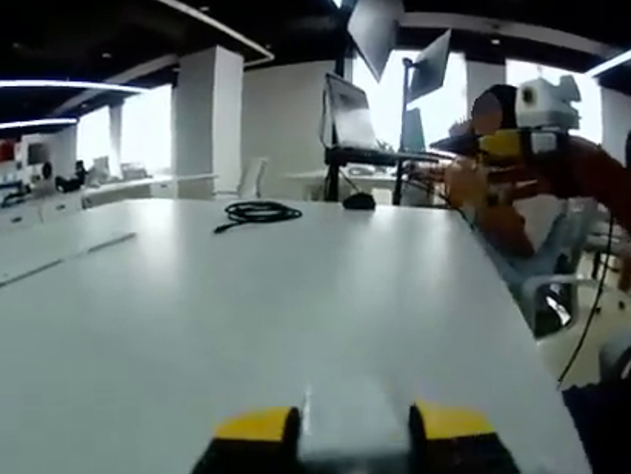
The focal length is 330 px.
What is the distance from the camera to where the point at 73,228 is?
2.042ft

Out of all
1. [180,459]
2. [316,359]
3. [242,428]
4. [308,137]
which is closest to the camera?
[242,428]

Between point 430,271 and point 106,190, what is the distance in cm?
286.0

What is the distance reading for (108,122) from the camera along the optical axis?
5.915 metres

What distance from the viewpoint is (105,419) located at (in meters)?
0.121

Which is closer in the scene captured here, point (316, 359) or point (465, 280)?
point (316, 359)

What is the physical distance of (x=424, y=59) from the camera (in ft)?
5.099

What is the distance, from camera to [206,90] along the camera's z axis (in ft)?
13.356

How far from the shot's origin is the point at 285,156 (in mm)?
5324

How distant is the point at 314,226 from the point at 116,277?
332 millimetres

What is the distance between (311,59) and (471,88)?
259.0 cm

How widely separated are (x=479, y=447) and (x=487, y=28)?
4.635 metres

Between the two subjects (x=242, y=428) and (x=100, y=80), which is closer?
(x=242, y=428)

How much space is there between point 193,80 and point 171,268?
473.1 cm

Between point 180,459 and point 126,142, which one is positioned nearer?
point 180,459

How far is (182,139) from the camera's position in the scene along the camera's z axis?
438.1 cm

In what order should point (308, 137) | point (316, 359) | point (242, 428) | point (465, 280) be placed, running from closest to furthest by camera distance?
point (242, 428)
point (316, 359)
point (465, 280)
point (308, 137)

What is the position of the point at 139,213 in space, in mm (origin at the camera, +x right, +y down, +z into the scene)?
(-475, -70, 782)

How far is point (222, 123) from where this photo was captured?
170.10 inches

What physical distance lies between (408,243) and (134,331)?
36.0 cm

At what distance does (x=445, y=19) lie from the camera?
3.183 metres

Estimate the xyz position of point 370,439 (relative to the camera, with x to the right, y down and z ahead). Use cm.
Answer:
(1.3, 5.3, 7.2)

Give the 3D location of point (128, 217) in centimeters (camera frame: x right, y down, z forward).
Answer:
(-47.3, -5.5, 72.3)
